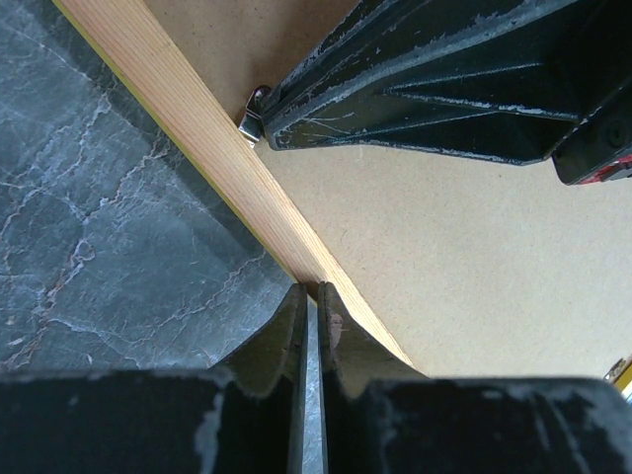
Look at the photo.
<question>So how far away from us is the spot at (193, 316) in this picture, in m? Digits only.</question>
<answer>0.152</answer>
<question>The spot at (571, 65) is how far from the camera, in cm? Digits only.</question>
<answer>10.0</answer>
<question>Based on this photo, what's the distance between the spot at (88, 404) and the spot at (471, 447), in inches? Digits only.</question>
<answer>1.1</answer>
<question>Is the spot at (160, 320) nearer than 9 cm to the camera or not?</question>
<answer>no</answer>
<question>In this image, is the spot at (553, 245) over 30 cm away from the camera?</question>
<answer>no</answer>
